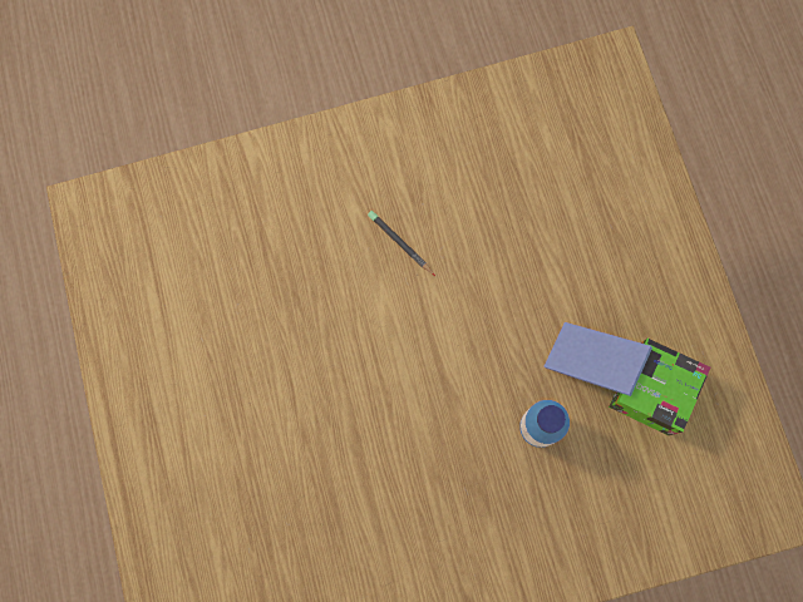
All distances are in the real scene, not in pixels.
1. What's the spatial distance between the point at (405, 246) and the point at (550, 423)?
~12.1 inches.
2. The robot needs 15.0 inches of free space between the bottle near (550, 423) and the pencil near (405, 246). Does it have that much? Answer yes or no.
No.
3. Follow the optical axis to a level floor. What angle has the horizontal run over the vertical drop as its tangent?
~13 degrees.
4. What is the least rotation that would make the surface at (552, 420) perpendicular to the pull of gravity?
~0 degrees.
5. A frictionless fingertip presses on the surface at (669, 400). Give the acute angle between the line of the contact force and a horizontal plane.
~90 degrees.
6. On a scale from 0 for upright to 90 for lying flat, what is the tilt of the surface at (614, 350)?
~53 degrees.
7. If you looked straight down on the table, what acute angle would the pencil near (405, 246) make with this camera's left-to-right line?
~45 degrees.
